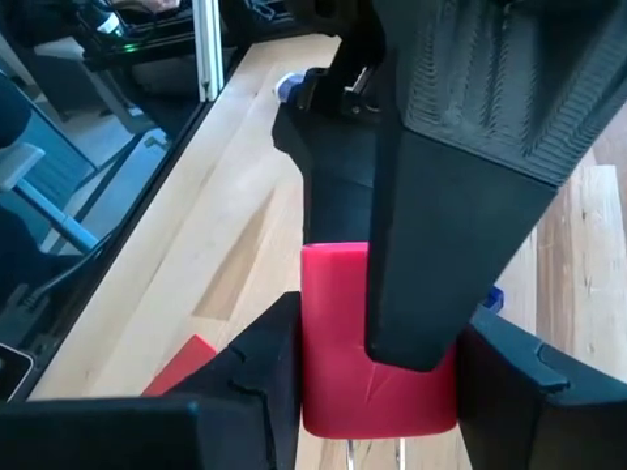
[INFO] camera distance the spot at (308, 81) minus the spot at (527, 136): 9.3 centimeters
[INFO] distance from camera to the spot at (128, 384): 27.8 centimeters
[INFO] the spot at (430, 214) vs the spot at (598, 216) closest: the spot at (430, 214)
